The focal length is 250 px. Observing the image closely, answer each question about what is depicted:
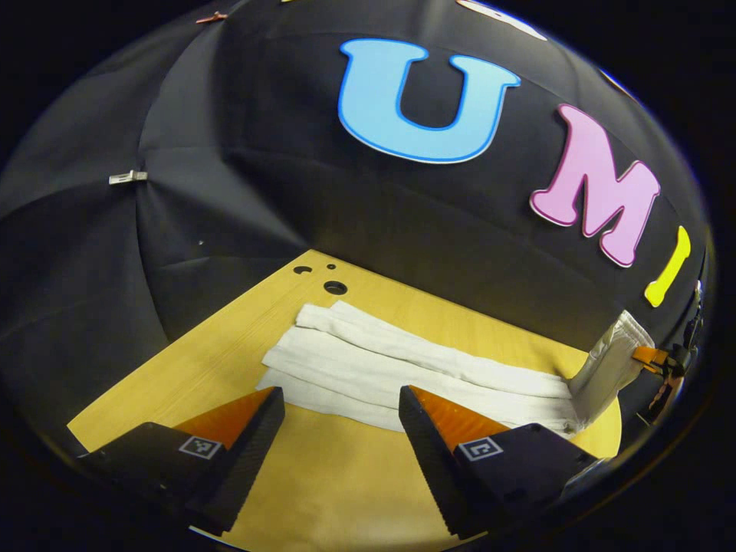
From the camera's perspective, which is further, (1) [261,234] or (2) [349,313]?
(1) [261,234]

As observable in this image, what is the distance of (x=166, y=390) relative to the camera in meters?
0.215

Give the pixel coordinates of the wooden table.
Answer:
[330, 474]

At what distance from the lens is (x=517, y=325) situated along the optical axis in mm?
575

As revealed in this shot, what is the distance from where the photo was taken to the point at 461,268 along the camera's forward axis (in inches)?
21.00

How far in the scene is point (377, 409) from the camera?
0.990 ft

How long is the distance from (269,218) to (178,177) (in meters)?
0.281

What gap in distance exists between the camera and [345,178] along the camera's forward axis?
0.472m

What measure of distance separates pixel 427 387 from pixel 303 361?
20.7 centimetres

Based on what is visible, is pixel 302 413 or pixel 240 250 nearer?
pixel 302 413

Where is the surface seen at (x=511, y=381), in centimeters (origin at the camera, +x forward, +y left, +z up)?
(39.2, -29.7, -23.6)

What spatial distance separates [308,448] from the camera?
8.85 inches

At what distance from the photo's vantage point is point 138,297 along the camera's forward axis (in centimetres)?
44.0

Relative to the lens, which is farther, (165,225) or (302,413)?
(165,225)

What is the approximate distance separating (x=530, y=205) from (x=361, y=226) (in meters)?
0.372

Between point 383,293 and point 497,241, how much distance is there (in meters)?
0.292

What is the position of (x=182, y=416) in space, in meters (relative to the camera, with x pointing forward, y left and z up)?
(0.194, 0.232, -0.205)

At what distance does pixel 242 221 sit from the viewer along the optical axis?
56.7 cm
